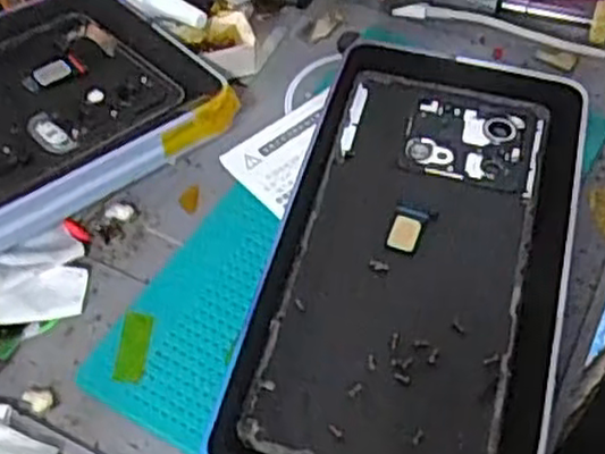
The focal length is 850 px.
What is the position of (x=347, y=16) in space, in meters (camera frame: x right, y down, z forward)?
(0.020, -0.094, 0.379)

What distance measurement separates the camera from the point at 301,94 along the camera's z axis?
13.88 inches

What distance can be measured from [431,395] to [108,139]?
138mm

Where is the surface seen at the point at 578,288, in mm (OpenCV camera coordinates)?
(98, 22, 305)

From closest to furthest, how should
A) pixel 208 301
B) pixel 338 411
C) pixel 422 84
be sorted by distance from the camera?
pixel 338 411 → pixel 208 301 → pixel 422 84

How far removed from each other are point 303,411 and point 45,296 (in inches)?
3.91

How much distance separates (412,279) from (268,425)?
0.071m

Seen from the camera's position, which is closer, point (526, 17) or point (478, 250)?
point (478, 250)

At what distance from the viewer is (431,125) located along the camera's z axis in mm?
326

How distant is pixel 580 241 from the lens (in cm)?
31.3

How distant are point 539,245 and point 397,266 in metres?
0.050

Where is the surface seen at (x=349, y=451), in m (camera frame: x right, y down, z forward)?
(0.014, 0.067, 0.252)

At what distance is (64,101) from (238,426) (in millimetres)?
134

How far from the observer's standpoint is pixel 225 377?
27.6 centimetres

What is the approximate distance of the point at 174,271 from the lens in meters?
0.302

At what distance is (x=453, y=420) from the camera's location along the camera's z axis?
258 mm

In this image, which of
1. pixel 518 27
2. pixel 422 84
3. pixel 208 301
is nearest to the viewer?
pixel 208 301

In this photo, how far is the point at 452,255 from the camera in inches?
11.49

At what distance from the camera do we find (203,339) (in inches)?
11.15

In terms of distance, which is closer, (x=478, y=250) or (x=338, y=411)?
(x=338, y=411)

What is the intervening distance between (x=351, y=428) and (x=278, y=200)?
0.095 m

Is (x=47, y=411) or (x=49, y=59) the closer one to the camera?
(x=47, y=411)

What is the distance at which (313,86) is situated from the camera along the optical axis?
357 mm
